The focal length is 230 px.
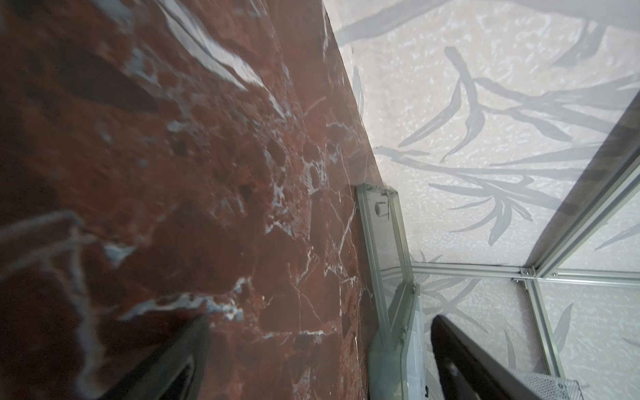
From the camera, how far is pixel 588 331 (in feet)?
2.103

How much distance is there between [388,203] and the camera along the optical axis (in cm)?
48.4

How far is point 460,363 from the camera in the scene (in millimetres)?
74

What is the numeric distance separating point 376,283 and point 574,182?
46.4 cm

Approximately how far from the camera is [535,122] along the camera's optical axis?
35.7 cm

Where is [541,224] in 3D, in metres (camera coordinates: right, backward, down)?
(0.550, -0.565, 0.058)

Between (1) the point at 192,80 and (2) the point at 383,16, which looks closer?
(1) the point at 192,80

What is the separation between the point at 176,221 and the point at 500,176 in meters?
0.567

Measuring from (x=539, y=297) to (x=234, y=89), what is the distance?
989 millimetres

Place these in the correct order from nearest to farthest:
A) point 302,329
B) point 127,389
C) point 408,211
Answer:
point 127,389 < point 302,329 < point 408,211

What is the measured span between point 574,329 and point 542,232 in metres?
0.318

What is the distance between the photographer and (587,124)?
342 mm

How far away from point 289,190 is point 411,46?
26.9 centimetres

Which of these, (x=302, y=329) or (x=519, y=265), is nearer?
(x=302, y=329)

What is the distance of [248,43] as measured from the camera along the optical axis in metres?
0.137

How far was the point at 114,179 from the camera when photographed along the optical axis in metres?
0.075

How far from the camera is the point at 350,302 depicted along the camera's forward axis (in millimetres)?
262

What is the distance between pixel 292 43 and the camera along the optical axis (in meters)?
0.184

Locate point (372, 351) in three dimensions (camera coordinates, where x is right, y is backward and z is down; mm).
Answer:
(68, -299, 184)

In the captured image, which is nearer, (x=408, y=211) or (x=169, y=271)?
(x=169, y=271)

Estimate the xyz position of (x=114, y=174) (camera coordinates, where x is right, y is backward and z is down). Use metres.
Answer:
(-0.067, -0.075, -0.008)

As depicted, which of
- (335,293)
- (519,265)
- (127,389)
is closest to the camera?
(127,389)

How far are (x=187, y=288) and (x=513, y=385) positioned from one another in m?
0.112
